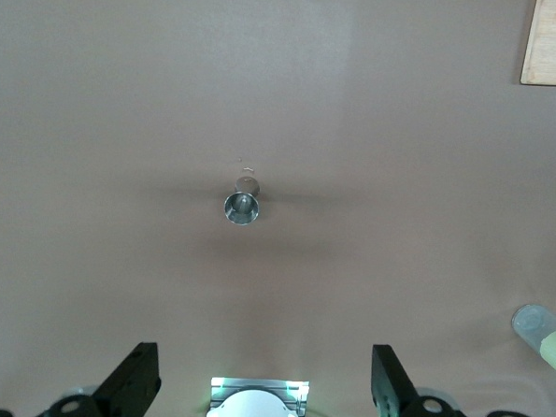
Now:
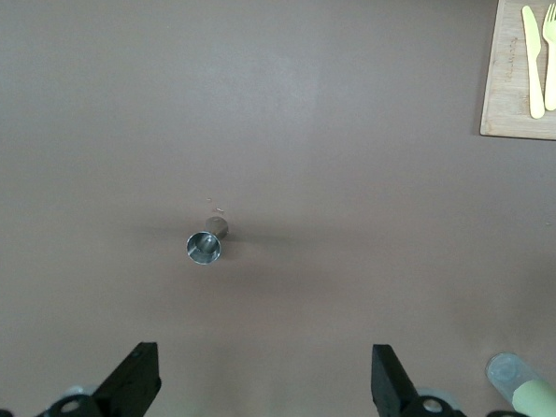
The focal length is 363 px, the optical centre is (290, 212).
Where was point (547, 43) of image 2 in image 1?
out of view
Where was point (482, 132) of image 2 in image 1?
[523, 80]
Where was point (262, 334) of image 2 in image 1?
[293, 291]
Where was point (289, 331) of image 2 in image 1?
[320, 288]
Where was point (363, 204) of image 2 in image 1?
[396, 160]
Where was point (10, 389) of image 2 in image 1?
[53, 348]
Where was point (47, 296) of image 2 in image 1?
[80, 260]
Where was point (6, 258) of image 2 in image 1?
[36, 224]
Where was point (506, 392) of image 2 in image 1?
[532, 341]
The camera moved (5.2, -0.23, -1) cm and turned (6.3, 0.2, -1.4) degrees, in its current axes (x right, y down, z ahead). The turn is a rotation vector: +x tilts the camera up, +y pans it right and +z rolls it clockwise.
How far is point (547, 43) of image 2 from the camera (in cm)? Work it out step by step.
In image 1: out of view, so can't triangulate
Depth by eye ≈ 56.4 cm
